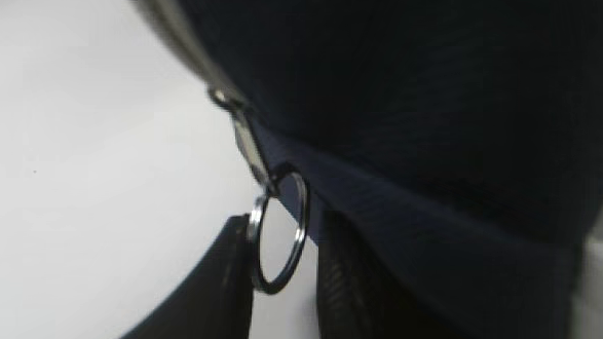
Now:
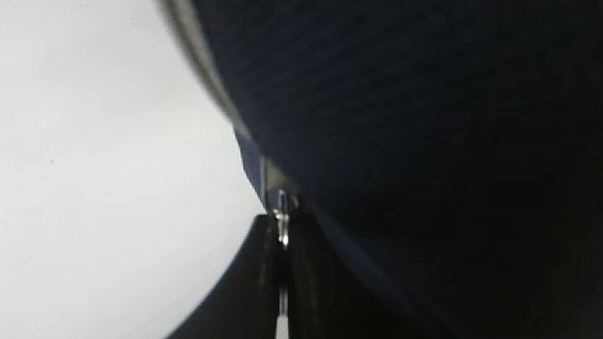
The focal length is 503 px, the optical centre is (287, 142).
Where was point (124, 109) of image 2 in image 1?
[113, 112]
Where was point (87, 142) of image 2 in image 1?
[77, 147]
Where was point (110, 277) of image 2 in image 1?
[112, 275]
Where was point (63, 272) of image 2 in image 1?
[60, 277]
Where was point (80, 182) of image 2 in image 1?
[72, 186]
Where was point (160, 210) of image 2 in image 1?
[160, 202]
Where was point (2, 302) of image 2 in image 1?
out of view
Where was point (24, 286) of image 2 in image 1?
[18, 296]
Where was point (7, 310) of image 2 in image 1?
[2, 323]
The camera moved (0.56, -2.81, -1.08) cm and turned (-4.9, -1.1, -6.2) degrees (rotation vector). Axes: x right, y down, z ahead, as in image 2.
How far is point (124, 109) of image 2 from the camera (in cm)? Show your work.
Match in image 1: (113, 112)
Lens distortion: small
With the camera's turn undone = (113, 112) rotated by (4.9, 1.1, 6.2) degrees = (129, 51)
Shift in y = 51 − 109 = -58 px
Pixels from centre = 51 − 142 = -91 px
Depth = (focal length × move down − pixels from centre × move ahead) / shift = (503 × (-2.81) − (-91) × (-1.08)) / (-58) = (-1413.43 − 98.28) / (-58) = -1511.71 / (-58) = 26.1 cm
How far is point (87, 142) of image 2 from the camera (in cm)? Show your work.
Match in image 1: (77, 147)
Lens distortion: small
With the camera's turn undone = (77, 147) rotated by (4.9, 1.1, 6.2) degrees = (90, 82)
Shift in y = 82 − 142 = -60 px
Pixels from centre = 82 − 142 = -60 px
Depth = (focal length × move down − pixels from centre × move ahead) / shift = (503 × (-2.81) − (-60) × (-1.08)) / (-60) = (-1413.43 − 64.8) / (-60) = -1478.23 / (-60) = 24.6 cm
